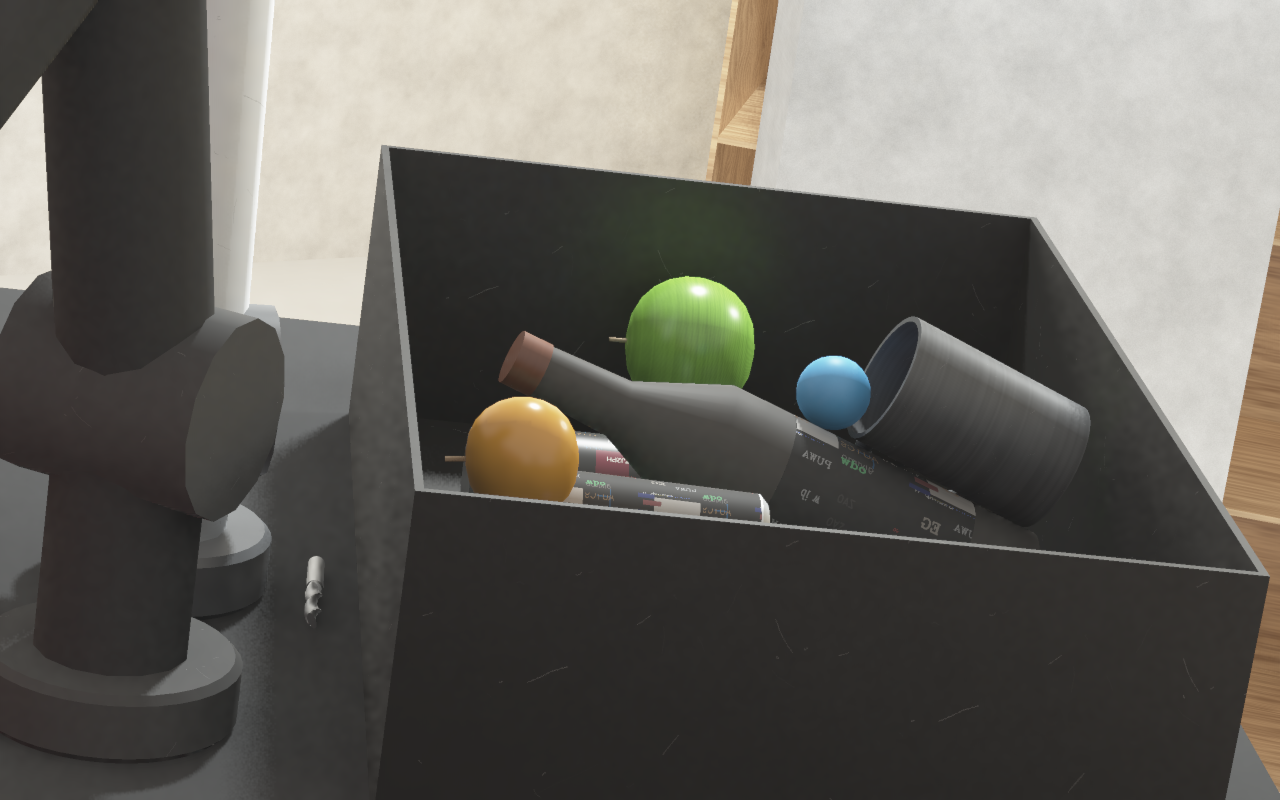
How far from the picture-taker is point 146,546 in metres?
1.873

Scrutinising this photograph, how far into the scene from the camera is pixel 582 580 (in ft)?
5.960

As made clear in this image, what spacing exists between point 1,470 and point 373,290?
23.6cm

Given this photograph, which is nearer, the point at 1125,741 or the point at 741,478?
the point at 1125,741

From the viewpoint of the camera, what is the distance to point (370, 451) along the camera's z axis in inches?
84.87

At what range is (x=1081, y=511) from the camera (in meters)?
2.204

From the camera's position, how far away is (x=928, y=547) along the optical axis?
1826mm

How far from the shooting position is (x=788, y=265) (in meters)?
2.403

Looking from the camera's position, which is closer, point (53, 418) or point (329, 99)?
point (53, 418)

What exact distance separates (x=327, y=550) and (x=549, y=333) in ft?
0.903

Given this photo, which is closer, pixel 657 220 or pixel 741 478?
pixel 741 478

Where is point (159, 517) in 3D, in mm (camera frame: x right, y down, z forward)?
(-226, 55, 1871)

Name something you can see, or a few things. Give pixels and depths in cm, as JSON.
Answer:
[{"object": "mug", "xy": [971, 423], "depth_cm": 209.9}, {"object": "ball", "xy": [833, 392], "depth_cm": 210.8}]

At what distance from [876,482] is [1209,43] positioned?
1.468m

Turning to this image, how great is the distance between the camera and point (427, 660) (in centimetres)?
182.3

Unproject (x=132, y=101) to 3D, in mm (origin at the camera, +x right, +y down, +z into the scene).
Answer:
(-225, -132, 1762)

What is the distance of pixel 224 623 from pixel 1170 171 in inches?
64.36

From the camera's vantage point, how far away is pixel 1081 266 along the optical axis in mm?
3537
